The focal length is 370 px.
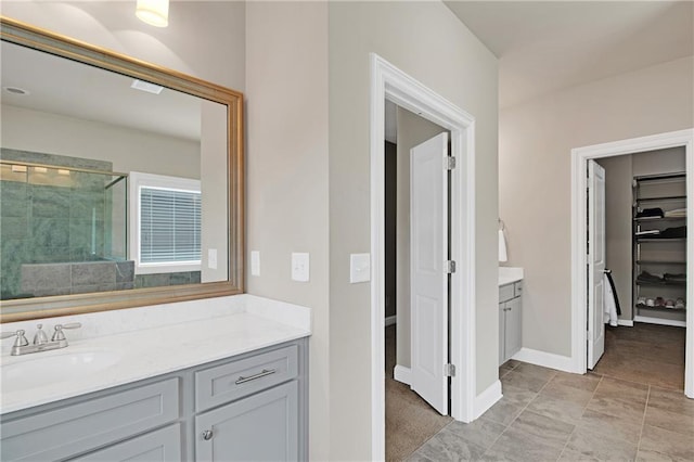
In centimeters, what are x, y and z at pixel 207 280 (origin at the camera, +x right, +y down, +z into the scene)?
(-71, 25, 190)

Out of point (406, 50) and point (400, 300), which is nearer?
point (406, 50)

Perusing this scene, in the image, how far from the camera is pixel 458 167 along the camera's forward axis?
2.48 m

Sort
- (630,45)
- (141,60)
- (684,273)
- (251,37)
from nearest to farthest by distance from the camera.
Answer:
(141,60) → (251,37) → (630,45) → (684,273)

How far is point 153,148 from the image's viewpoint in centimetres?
177

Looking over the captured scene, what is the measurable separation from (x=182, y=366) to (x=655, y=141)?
369 cm

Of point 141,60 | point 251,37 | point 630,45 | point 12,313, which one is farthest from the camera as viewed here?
point 630,45

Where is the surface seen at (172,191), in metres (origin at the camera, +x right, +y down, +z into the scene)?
(-0.86, -0.19, 1.82)

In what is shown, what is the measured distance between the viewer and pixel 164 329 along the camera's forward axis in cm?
166

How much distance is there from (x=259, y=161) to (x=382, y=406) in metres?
1.36

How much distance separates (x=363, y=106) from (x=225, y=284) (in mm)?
1143

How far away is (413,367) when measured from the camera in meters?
2.89

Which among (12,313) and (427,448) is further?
(427,448)

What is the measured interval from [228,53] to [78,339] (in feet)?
5.02

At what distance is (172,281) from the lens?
1.78 metres

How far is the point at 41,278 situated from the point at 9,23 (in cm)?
94

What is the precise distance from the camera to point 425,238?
274cm

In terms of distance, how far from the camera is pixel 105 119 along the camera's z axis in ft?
5.30

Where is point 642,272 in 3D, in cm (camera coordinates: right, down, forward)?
(424, 60, 530)

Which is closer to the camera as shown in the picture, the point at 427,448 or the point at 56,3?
the point at 56,3

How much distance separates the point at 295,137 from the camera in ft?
5.53

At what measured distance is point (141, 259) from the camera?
1.69 metres

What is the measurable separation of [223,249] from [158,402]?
901 millimetres
